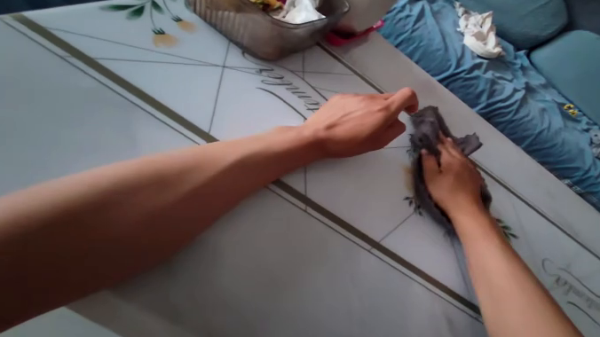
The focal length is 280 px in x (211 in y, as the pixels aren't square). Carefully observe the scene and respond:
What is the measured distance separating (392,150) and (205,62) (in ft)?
0.896

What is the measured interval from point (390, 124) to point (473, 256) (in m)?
0.226

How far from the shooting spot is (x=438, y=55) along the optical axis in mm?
696

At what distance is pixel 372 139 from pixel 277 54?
197 mm

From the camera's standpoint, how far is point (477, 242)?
0.978 feet

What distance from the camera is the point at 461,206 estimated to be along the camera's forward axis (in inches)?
12.48

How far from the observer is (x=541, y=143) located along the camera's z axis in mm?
756

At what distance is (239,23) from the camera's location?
0.984ft

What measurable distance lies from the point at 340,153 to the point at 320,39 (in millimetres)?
251

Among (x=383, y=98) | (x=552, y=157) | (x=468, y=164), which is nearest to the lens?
(x=383, y=98)

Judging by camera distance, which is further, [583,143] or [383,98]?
[583,143]

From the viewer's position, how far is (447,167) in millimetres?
338

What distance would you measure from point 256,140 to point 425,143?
9.41 inches

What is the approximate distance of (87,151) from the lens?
0.255m

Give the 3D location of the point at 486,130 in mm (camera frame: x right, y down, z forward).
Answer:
(371, -98, 483)

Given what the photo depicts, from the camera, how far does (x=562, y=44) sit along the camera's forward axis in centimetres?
88.8

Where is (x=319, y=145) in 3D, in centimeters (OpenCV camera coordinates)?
(2.1, -3.0, 26.9)

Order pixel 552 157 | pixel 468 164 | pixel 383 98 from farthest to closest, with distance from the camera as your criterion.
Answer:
pixel 552 157, pixel 468 164, pixel 383 98

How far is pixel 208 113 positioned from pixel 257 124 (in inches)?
1.95

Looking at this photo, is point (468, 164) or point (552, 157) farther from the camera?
point (552, 157)

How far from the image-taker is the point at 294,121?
329mm

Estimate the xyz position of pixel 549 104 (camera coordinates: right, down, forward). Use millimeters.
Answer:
(901, -305, 825)

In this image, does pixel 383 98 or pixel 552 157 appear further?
pixel 552 157
